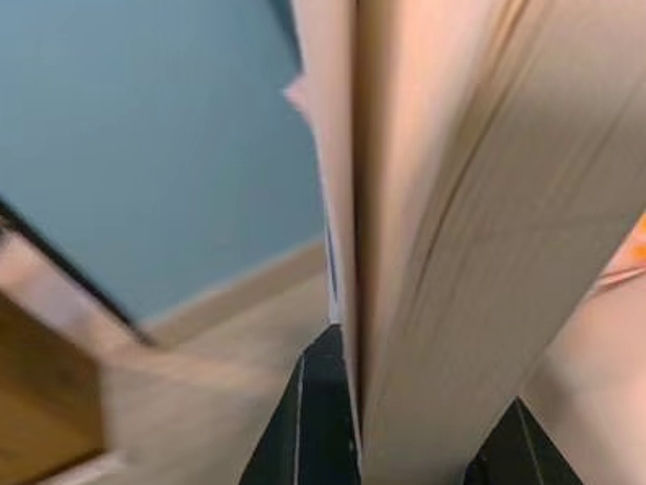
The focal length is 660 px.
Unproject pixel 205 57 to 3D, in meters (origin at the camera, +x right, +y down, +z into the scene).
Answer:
(-0.141, -0.221, 0.810)

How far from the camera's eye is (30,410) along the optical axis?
0.883 metres

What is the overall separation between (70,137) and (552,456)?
838 millimetres

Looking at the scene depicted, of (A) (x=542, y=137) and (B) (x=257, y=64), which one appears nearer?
(A) (x=542, y=137)

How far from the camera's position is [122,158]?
854 mm

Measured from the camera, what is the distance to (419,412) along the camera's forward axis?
6.3cm

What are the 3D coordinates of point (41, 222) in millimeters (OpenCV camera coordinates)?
(-370, -26, 882)

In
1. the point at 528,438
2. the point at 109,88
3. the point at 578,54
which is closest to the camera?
the point at 578,54

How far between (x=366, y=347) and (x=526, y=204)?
1.9 centimetres

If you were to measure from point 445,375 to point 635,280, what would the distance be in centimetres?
39.2

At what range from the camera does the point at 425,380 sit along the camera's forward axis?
61 millimetres

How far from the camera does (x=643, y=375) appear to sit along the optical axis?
0.364m

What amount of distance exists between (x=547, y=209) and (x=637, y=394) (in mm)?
351

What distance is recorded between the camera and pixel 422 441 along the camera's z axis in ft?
0.218

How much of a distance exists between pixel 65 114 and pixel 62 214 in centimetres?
14.1

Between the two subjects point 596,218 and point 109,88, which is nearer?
point 596,218

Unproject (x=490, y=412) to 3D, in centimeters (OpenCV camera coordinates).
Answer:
(1.7, 1.7, 6.5)

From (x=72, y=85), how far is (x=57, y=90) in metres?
0.018

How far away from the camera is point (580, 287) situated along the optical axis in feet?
0.191

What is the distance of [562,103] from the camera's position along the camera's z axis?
0.168 feet

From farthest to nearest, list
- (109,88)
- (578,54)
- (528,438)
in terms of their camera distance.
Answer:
(109,88), (528,438), (578,54)

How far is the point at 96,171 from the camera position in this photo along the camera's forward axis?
85.7 cm
